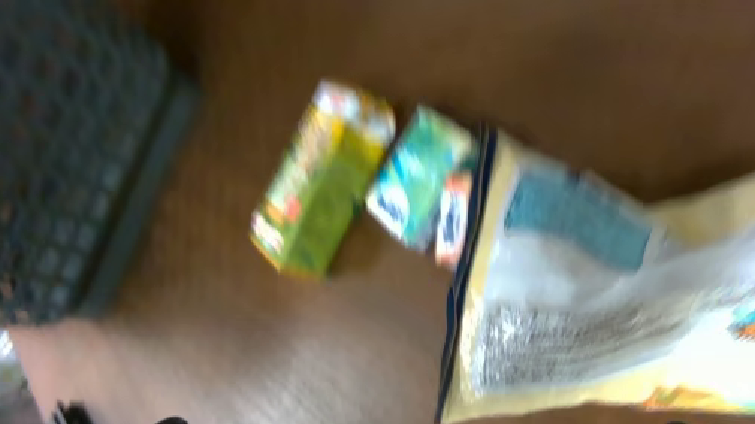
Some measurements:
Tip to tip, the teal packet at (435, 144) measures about 7.7 cm.
